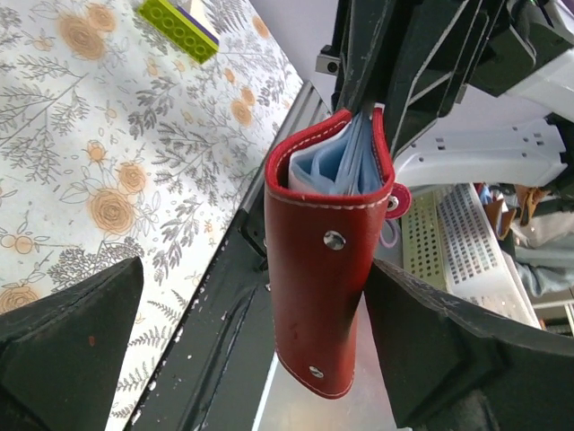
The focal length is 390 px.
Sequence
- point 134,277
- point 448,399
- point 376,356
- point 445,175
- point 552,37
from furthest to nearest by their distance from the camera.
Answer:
point 376,356, point 445,175, point 552,37, point 134,277, point 448,399

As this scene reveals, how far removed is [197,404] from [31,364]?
29.4 centimetres

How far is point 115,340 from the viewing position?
115 mm

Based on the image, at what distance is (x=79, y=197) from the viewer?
0.989ft

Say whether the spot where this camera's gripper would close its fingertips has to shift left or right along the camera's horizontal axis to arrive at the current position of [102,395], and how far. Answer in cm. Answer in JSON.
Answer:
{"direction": "left", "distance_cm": 4.0}

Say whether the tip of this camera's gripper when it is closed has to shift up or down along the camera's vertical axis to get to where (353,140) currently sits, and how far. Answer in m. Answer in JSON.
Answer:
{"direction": "up", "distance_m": 0.045}

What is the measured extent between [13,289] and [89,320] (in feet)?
0.65

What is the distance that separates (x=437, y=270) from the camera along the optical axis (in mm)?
769

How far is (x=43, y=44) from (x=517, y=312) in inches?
31.77

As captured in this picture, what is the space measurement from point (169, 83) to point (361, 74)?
1.100ft

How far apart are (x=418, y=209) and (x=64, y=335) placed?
89.4 centimetres

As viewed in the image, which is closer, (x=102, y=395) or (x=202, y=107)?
(x=102, y=395)

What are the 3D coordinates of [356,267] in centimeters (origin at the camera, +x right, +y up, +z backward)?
(2.1, -1.6, -11.9)

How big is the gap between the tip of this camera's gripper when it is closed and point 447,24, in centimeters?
11.8

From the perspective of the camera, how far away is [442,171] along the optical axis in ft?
1.42

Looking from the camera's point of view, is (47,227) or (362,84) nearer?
(362,84)

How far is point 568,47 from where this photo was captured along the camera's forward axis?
27.7cm

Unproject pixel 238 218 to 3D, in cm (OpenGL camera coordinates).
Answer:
(-5.8, -0.4, -45.3)

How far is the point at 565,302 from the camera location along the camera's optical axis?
402.5 centimetres

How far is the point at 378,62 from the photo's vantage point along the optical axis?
154mm

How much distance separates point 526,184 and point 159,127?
0.41 meters

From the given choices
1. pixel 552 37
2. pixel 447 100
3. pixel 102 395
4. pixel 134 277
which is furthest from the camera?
pixel 552 37

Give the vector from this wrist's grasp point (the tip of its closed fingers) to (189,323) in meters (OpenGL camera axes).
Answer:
(-0.078, -0.080, -0.202)

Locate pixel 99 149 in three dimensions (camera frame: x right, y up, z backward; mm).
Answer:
(-166, 58, -329)

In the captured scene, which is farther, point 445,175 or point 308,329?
point 445,175

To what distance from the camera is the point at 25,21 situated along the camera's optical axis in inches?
12.14

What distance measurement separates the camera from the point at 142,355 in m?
0.30
